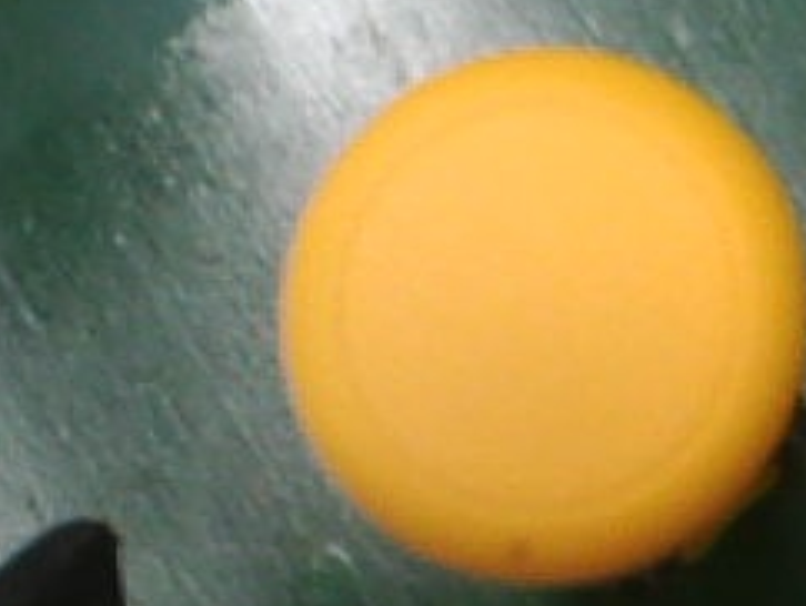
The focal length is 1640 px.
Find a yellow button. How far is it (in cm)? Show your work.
Pixel: (544, 281)
Edge pixels: (544, 51), (544, 581)
Apparent size = 581 - 51 = 530 px
Actual size ~ 3.6 cm
Distance from the camera = focal length * actual size / apparent size = 1640 * 3.6 / 530 = 11.1 cm
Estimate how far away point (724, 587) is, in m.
0.183
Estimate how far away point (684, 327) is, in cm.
10.9
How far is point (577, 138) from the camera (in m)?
0.112
